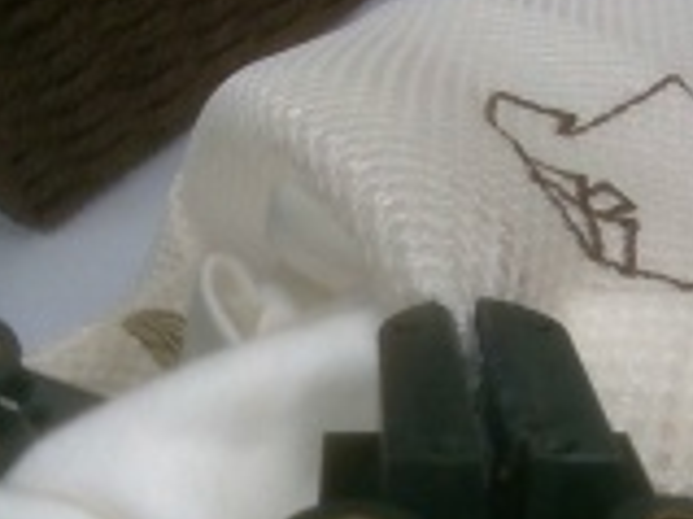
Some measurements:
How far from the spot at 390,442 is the spot at 621,438?
[1] 8 centimetres
[2] 2 centimetres
[3] 4 centimetres
-> [2] 2 centimetres
How far from the spot at 446,394 is the spot at 268,189?
[1] 4 centimetres
[2] 8 centimetres
[3] 2 centimetres
[4] 6 centimetres
-> [2] 8 centimetres
How far from the spot at 346,303 is the spot at 19,154?
[1] 74 centimetres
[2] 35 centimetres
[3] 8 centimetres
[4] 17 centimetres
-> [4] 17 centimetres
How much more distant from the viewpoint is the spot at 268,189 than the spot at 394,412?
[1] 5 centimetres
[2] 8 centimetres
[3] 4 centimetres
[4] 3 centimetres
-> [2] 8 centimetres
I'm checking: the spot at 346,303 further than 6 centimetres from the camera?
[1] Yes
[2] No
-> [1] Yes
